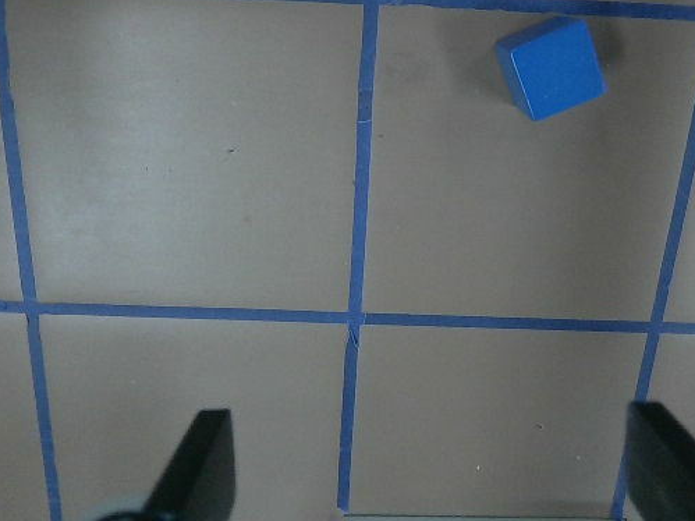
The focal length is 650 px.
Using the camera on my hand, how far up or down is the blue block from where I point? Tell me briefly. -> Move 10.8 cm up.
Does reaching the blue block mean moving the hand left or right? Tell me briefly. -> Right, as far as I can tell.
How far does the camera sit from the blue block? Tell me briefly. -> Roughly 39.3 cm.
